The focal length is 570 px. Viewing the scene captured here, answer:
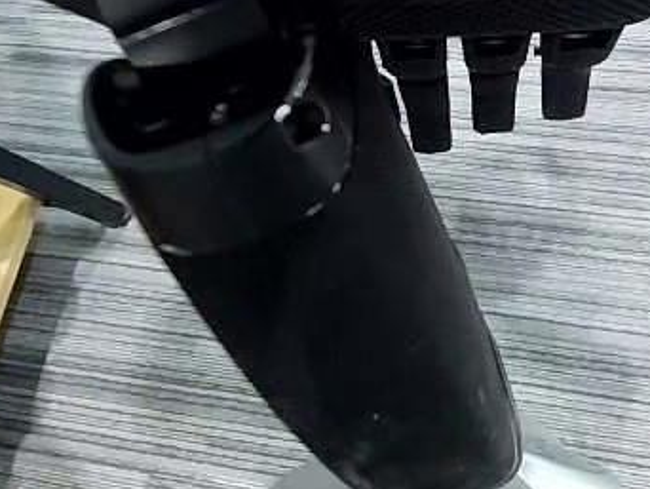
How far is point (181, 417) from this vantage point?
62.1 centimetres

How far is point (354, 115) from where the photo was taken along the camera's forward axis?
0.072 m

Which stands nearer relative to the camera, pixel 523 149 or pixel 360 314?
pixel 360 314

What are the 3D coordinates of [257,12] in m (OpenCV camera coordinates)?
(-0.007, -0.025, 0.061)

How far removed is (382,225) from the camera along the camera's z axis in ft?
0.253

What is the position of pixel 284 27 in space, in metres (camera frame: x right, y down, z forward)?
(-0.005, -0.024, 0.064)

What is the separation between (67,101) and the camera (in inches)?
30.30

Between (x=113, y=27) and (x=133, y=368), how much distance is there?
0.625 m

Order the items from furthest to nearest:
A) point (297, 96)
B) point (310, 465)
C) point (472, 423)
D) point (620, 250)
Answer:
point (620, 250) > point (310, 465) > point (472, 423) > point (297, 96)

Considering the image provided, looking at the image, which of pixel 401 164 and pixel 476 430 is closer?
pixel 401 164

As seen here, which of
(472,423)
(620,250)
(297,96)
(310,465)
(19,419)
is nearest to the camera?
(297,96)

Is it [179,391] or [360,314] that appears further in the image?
[179,391]

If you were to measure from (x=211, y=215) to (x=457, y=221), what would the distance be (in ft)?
1.762

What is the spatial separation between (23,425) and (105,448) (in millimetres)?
95

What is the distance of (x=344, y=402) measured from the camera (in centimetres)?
8.9

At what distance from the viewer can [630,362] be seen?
1.666 feet

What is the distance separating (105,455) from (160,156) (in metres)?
0.635

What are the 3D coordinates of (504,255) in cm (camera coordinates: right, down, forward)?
(18.1, 1.2, 56.3)

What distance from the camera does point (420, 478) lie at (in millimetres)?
106

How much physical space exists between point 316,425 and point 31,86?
81.9 cm

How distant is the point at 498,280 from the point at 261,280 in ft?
1.702

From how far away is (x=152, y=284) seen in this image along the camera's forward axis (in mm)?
666

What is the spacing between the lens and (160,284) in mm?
665
